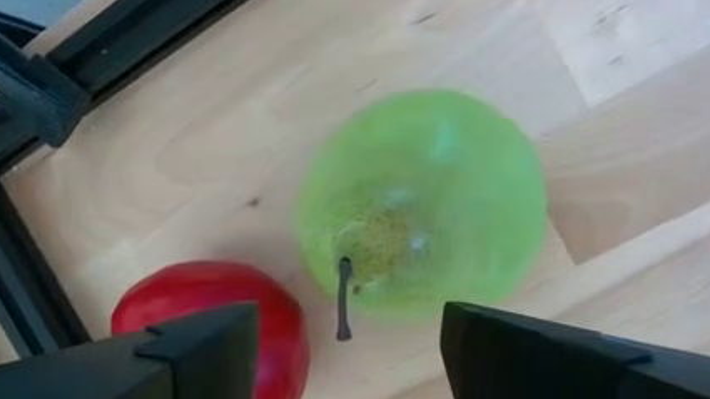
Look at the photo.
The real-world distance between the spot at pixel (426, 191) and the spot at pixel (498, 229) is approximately 0.03 m.
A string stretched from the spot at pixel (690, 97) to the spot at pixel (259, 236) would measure 0.16 m.
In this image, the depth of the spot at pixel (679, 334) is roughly 0.20 m.
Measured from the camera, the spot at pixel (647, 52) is 0.19 m away.
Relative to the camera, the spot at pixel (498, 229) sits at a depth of 0.15 m.
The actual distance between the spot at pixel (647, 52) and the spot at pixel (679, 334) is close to 0.10 m.
